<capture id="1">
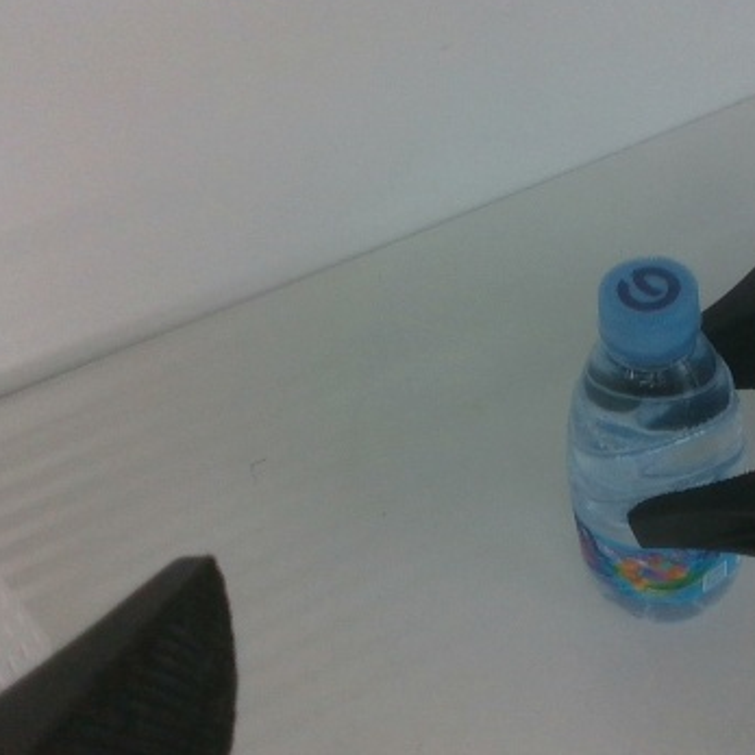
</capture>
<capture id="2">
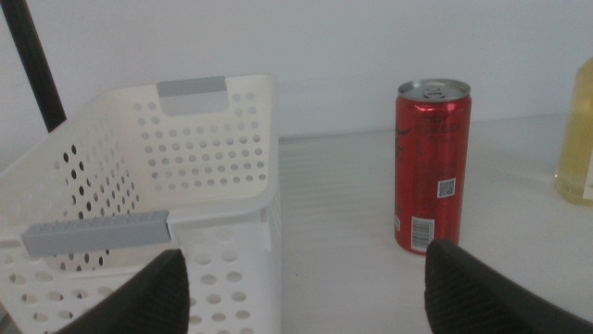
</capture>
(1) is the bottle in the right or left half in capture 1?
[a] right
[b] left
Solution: a
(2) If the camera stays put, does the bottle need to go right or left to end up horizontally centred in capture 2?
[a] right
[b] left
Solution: b
